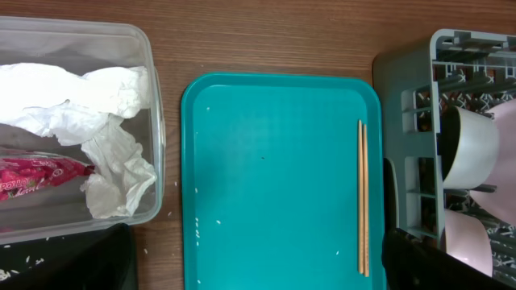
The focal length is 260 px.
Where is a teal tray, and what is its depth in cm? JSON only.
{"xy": [269, 124], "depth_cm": 38.3}
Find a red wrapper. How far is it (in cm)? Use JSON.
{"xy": [33, 170], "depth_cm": 24.2}
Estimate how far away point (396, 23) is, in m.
0.451
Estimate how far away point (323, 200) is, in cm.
40.0
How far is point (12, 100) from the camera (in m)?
0.276
